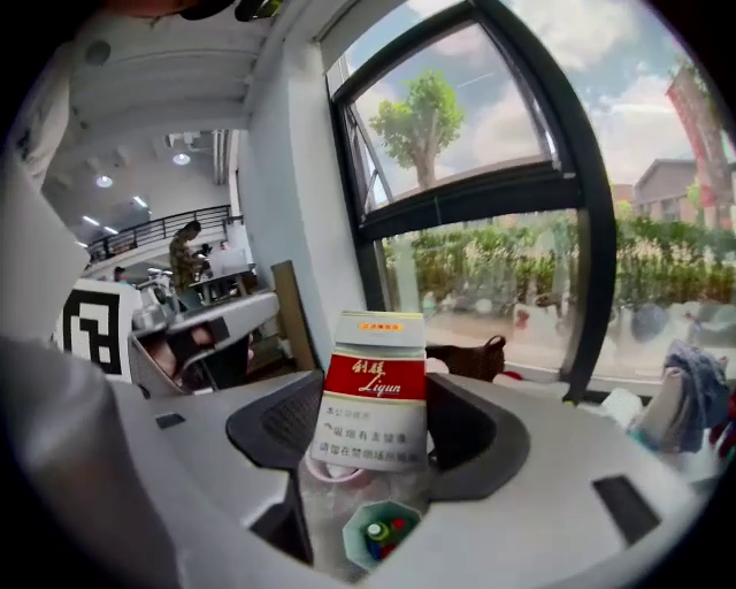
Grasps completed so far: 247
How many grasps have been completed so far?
So far, 247 grasps have been completed.
Can you estimate how far the cigarette box near (x=374, y=391) is from pixel (x=406, y=308), in millimetres? Tell me briefly.
Just about 1008 mm.
Taking 420 mm as the threshold, is pixel (x=308, y=158) beyond it from the camera?
yes
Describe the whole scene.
A gripper with dark pads is in the foreground of a bright indoor space, beside a large black-framed window. Outside there are a tree, a green hedge and a cloudy blue sky. In the background a person stands near a table, with a railing and ceiling lights beyond.
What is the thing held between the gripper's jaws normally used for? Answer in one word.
Smoking
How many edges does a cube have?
A cube has 12 edges.
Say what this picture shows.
A gripper holds a red and white Liqun cigarette pack near a large window, with a person standing in the room behind.
